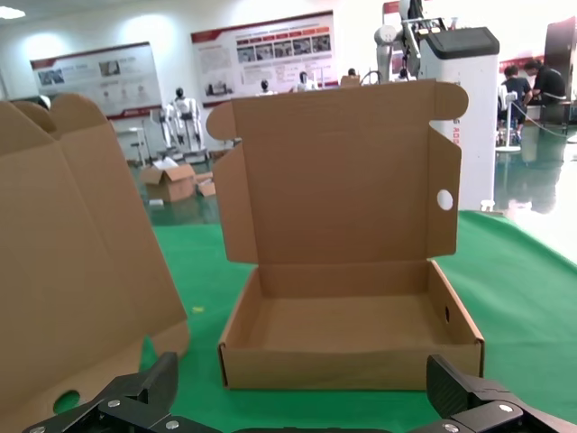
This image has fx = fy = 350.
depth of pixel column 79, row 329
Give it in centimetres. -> 38
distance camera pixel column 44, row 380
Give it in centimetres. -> 36
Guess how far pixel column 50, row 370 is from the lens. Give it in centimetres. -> 37
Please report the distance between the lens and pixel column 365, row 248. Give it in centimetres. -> 48
